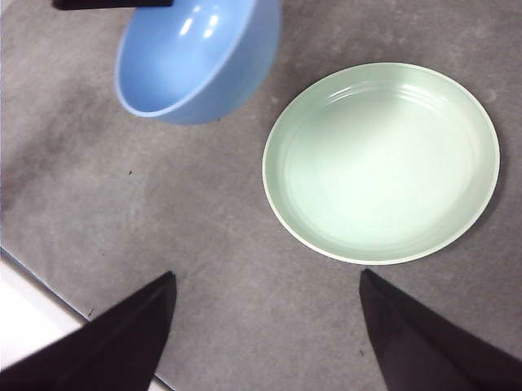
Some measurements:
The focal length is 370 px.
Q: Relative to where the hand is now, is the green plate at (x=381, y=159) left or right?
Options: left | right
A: right
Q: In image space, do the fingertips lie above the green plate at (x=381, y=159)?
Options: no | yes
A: no
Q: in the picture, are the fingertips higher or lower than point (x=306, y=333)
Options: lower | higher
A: higher
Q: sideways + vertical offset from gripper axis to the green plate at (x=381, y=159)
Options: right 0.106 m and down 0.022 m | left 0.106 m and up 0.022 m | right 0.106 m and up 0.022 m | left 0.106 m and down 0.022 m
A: right 0.106 m and down 0.022 m
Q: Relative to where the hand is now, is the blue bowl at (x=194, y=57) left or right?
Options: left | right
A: left
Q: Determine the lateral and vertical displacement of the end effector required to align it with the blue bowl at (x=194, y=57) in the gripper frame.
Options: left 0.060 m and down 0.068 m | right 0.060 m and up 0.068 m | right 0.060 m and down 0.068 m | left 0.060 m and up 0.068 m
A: left 0.060 m and up 0.068 m
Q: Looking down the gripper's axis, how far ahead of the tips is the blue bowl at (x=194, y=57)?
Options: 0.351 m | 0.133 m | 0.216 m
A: 0.216 m
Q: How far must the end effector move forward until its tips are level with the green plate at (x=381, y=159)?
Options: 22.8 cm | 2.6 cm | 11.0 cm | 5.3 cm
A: 22.8 cm
